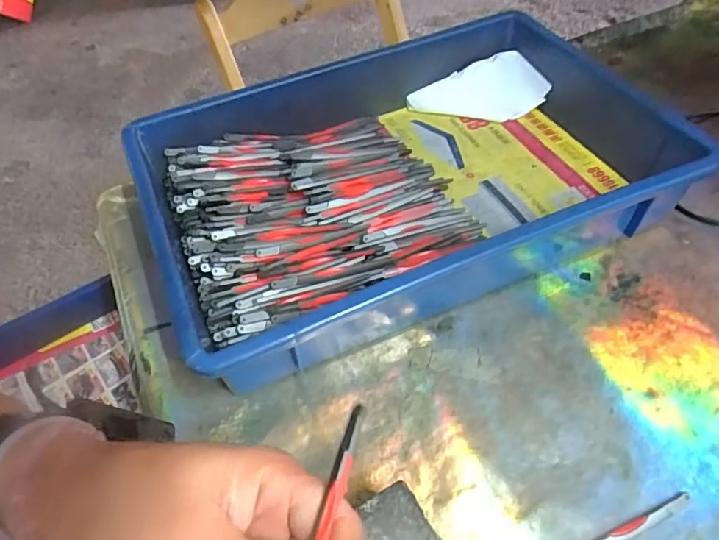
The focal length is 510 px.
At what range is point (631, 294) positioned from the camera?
0.410m

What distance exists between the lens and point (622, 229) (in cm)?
43.9

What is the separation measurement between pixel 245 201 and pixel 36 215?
1.184 metres

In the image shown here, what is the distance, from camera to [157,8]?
2158 millimetres

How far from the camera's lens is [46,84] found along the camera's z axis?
1.810m

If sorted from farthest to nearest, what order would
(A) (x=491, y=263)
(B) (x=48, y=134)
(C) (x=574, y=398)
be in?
(B) (x=48, y=134), (A) (x=491, y=263), (C) (x=574, y=398)

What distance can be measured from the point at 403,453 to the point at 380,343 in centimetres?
8.7

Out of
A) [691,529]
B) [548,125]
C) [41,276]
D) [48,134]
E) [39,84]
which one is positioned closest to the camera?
[691,529]

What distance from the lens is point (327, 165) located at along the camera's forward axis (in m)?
0.459

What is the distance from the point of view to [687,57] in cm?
63.6

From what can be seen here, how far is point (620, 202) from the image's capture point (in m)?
0.379

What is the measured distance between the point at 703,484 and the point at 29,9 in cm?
270.2

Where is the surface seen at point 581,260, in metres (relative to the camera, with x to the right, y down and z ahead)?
(0.188, -0.007, 0.435)

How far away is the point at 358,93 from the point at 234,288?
0.279 meters

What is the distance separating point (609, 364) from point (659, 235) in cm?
15.5

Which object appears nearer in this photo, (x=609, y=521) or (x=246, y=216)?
(x=609, y=521)

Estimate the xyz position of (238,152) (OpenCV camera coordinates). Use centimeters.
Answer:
(-11.7, -11.2, 49.2)

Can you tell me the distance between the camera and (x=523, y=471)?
32.5cm

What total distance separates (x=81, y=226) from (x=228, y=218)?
3.523ft

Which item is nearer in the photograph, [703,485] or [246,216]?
[703,485]

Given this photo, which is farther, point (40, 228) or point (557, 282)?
point (40, 228)

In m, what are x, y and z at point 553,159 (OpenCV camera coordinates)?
(0.190, -0.108, 0.510)

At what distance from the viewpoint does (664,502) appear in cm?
30.8
